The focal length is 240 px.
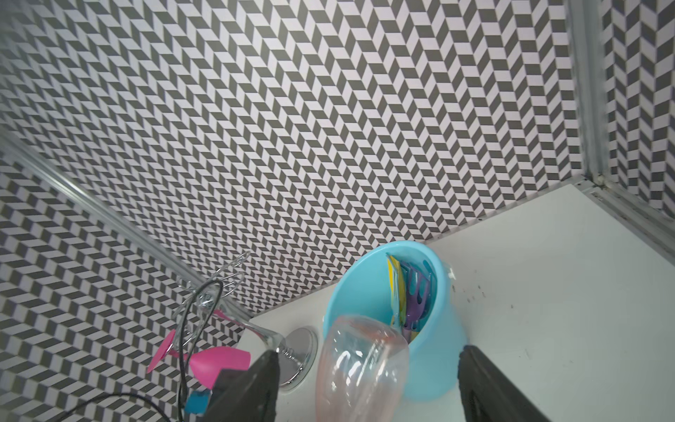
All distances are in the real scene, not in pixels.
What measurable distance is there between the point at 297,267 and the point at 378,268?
40.4 centimetres

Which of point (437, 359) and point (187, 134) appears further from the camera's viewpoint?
point (187, 134)

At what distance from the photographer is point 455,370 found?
375mm

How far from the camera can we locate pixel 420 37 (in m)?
0.417

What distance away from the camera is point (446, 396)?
37.6cm

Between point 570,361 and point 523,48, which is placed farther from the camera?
point 523,48

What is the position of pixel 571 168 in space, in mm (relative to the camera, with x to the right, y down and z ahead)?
(492, -112, 532)

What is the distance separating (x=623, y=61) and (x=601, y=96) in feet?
0.234

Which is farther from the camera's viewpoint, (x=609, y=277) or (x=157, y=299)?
(x=157, y=299)

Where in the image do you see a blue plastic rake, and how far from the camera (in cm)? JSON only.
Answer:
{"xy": [428, 289], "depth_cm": 39.4}

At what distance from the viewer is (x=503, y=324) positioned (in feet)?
1.323

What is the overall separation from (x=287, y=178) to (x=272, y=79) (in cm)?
21.4

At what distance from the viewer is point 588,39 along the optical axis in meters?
0.394

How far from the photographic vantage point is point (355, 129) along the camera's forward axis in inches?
20.62

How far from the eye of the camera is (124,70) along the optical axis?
484 mm

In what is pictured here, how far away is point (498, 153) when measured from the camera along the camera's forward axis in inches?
20.88

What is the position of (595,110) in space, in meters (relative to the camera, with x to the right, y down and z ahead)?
(0.462, -0.198, 0.448)

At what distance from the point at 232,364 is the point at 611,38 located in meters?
0.911
